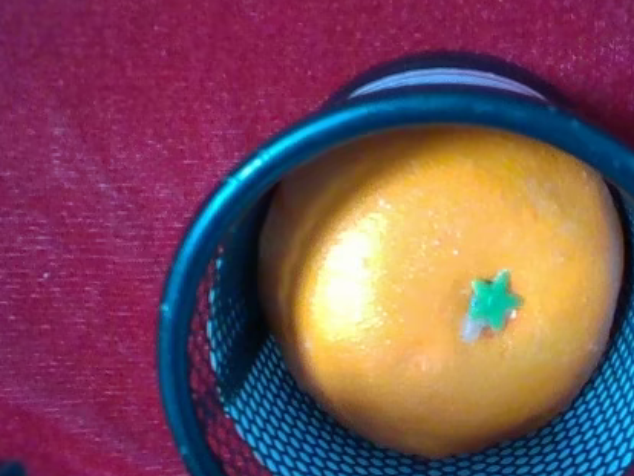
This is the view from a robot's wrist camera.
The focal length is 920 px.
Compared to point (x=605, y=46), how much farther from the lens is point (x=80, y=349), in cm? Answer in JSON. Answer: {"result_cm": 4.2}
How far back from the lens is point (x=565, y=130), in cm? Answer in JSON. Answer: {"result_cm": 13.7}
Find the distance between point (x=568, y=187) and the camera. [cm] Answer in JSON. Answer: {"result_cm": 17.2}
